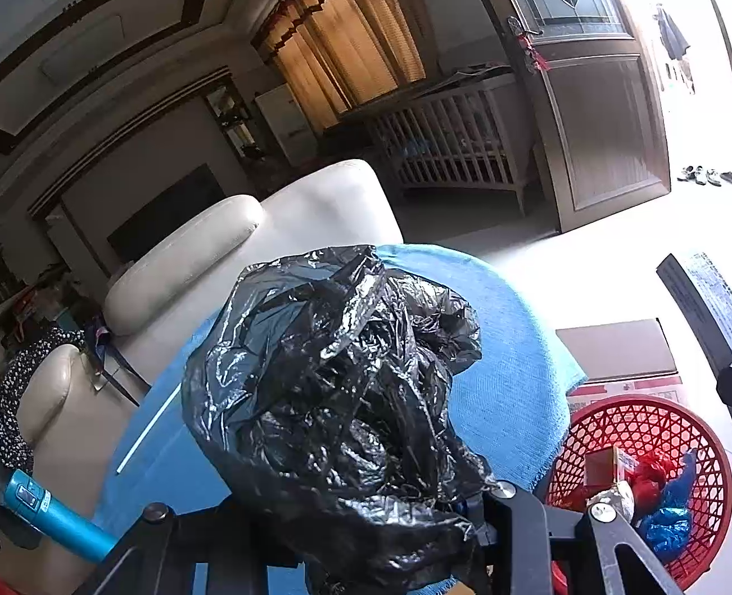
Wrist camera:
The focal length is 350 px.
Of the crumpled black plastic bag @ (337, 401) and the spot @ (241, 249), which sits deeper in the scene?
spot @ (241, 249)
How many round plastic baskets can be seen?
Just one
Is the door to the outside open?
Yes, it is standing open.
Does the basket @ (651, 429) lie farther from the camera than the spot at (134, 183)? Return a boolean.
False
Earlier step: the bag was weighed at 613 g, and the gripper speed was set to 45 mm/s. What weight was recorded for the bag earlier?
The bag was recorded at 613 g.
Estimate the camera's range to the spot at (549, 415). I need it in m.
0.286
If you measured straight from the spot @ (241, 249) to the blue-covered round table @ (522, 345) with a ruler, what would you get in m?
0.746
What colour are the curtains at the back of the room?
They are a golden orange-yellow.
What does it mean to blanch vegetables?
Boil briefly, then chill in ice water
